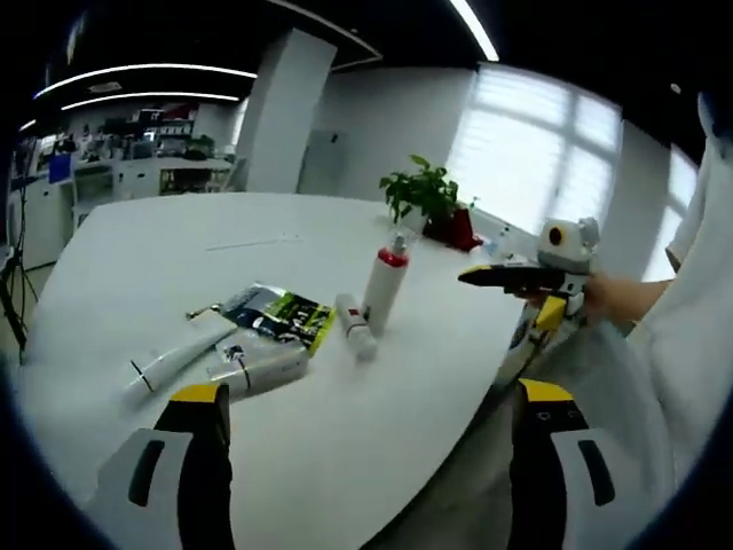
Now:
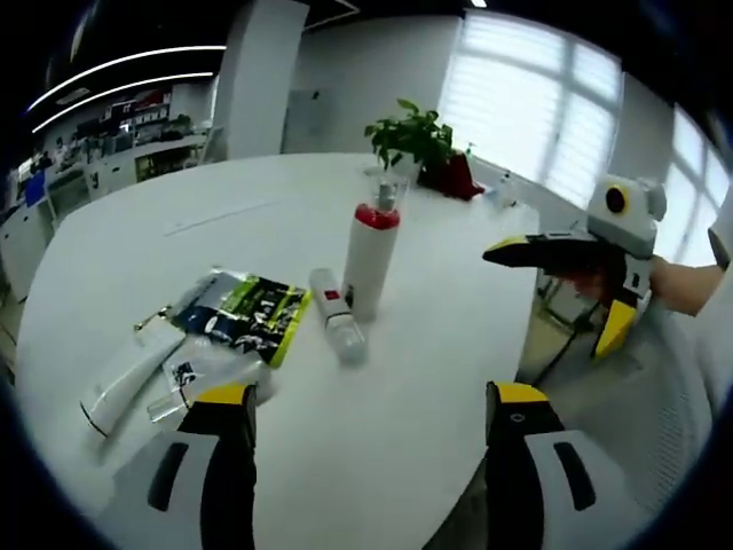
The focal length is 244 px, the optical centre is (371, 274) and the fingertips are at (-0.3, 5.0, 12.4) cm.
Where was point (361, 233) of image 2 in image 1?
[379, 268]
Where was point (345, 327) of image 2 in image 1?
[364, 333]
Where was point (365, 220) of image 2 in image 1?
[384, 259]
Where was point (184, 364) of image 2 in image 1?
[235, 347]
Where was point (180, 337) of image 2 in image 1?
[231, 327]
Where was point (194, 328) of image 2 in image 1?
[243, 323]
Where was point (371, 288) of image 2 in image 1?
[383, 310]
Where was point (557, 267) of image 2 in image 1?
[513, 286]
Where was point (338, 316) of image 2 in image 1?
[359, 326]
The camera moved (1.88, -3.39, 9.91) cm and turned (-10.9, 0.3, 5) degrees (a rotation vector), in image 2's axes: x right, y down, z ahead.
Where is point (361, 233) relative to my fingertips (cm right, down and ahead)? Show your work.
Same point in image 1: (379, 268)
Lens distortion: too large to triangulate
Estimated depth: about 23.0 cm
Right of the camera = (x - centre x) * depth / focal length = (361 - 371) * 23.0 / 244 = -0.9 cm
Down from the camera = (y - centre y) * depth / focal length = (233 - 274) * 23.0 / 244 = -3.9 cm
Offset = (right, down, depth) - fingertips = (-0.9, -3.9, 23.0) - (-0.3, 5.0, 12.4) = (-0.6, -8.9, 10.6) cm
Between the fingers? no
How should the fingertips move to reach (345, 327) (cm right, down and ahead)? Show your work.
Same point in image 1: (364, 333)
Lens distortion: small
With the camera's turn undone = (364, 333) rotated by (10.9, -0.3, -5) degrees = (366, 286)
Disparity in y = 286 - 327 = -41 px
Pixels from centre = 286 - 274 = 12 px
Depth = (focal length * move down - pixels from centre * move ahead) / disparity = (244 * (-3.39) - 12 * 9.91) / (-41) = (-827.16 - 118.92) / (-41) = -946.08 / (-41) = 23.1 cm
Right of the camera: about -2.6 cm
Down from the camera: about 5.1 cm
Offset = (right, down, depth) - fingertips = (-2.6, 5.1, 23.1) - (-0.3, 5.0, 12.4) = (-2.3, 0.1, 10.7) cm
Between the fingers? no
